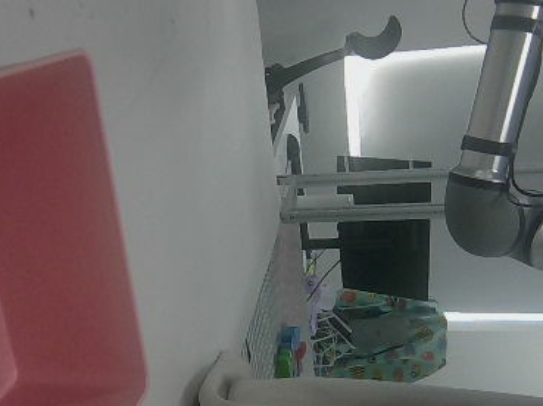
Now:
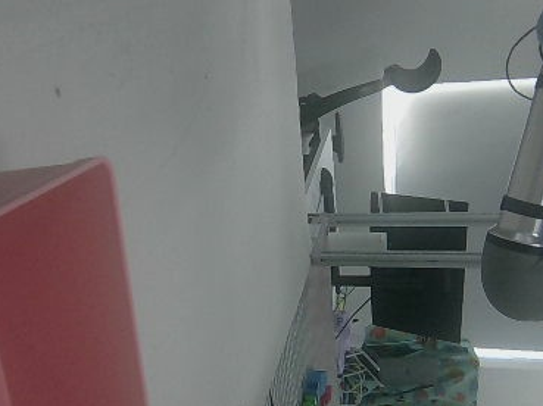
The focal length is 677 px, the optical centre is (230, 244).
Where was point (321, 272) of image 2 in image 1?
[291, 231]
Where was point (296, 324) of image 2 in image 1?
[269, 278]
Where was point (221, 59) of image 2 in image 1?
[186, 5]
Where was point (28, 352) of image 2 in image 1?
[17, 252]
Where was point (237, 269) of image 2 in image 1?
[210, 215]
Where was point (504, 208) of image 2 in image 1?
[464, 147]
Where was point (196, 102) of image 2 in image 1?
[164, 44]
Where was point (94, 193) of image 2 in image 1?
[76, 87]
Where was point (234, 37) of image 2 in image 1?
out of view
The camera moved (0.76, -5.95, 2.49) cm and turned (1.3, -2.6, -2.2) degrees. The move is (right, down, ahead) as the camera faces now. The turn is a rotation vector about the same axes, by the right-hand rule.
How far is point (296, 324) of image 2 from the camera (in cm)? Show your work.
Match in image 1: (269, 278)
Lens distortion: small
Corrected for the turn = (269, 278) rotated by (-1.3, 2.6, 2.2) degrees = (298, 296)
Disparity in y = 296 - 324 = -28 px
Pixels from centre = 296 - 244 = 52 px
Depth = (focal length × move down - pixels from centre × move ahead) / disparity = (677 × (-5.95) - 52 × 2.49) / (-28) = (-4028.15 - 129.48) / (-28) = -4157.63 / (-28) = 148.5 cm
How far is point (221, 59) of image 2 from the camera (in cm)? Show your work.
Match in image 1: (186, 5)
Lens distortion: small
Corrected for the turn = (186, 5) rotated by (-1.3, 2.6, 2.2) degrees = (226, 22)
Disparity in y = 22 - 59 = -37 px
Pixels from centre = 22 - 244 = -222 px
Depth = (focal length × move down - pixels from centre × move ahead) / disparity = (677 × (-5.95) - (-222) × 2.49) / (-37) = (-4028.15 - (-552.78)) / (-37) = -3475.37 / (-37) = 93.9 cm
